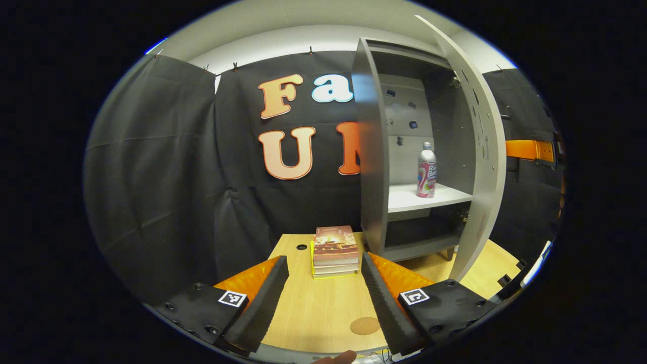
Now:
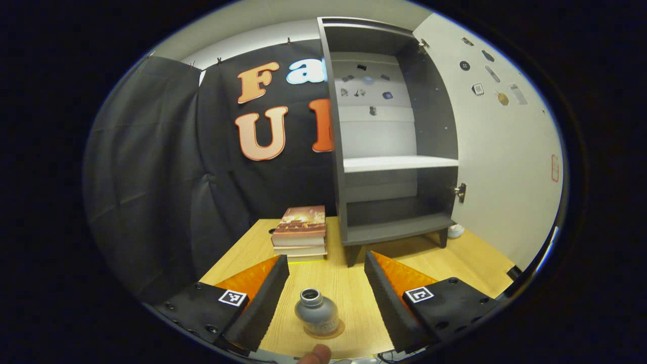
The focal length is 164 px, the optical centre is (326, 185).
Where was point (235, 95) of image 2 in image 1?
[257, 108]
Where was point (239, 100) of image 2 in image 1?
[263, 115]
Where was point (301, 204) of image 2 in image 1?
[328, 224]
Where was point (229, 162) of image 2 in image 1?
[251, 178]
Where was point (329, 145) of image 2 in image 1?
[355, 169]
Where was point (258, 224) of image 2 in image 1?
[284, 240]
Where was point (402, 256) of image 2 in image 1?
[416, 268]
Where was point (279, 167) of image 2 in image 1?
[304, 186]
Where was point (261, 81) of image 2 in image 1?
[284, 95]
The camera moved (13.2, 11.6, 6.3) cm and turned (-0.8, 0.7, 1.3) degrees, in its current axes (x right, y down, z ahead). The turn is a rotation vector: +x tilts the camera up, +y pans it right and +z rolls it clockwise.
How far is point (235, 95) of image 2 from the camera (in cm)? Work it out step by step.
In image 1: (257, 108)
Lens distortion: too large to triangulate
Estimated depth ≈ 77.6 cm
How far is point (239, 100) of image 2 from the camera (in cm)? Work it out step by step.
In image 1: (263, 115)
Lens distortion: too large to triangulate
Estimated depth ≈ 78.6 cm
